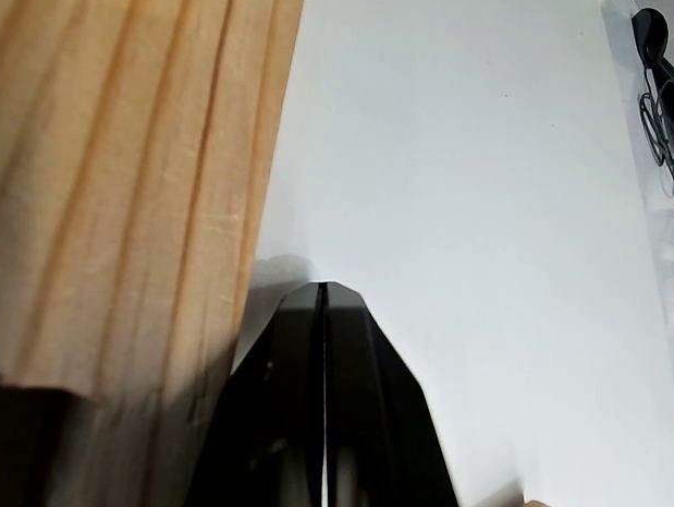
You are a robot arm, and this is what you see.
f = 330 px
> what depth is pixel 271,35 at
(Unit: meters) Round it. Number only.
0.09
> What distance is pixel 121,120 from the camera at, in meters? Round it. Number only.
0.06
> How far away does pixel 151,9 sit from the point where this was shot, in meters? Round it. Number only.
0.07
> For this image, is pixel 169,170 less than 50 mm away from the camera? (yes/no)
No
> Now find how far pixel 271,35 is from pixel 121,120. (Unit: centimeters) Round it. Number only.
5
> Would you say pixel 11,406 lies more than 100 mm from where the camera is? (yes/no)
No
